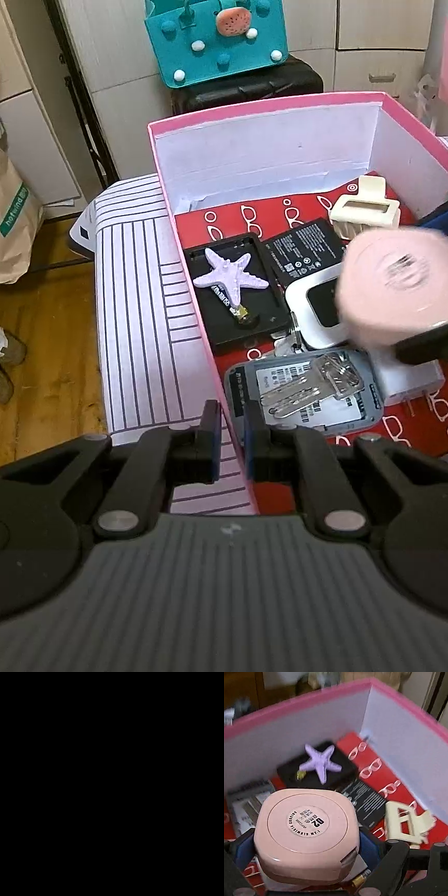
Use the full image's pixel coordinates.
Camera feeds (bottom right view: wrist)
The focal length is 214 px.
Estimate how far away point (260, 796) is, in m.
0.255
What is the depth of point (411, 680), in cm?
99.9
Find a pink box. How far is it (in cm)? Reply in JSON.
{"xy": [281, 706], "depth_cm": 21.6}
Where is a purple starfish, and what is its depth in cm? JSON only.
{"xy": [319, 761], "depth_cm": 26.6}
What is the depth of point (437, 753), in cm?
20.2
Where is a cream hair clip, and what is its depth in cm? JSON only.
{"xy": [405, 824], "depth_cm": 20.2}
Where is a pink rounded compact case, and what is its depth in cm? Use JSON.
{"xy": [305, 827], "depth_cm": 12.9}
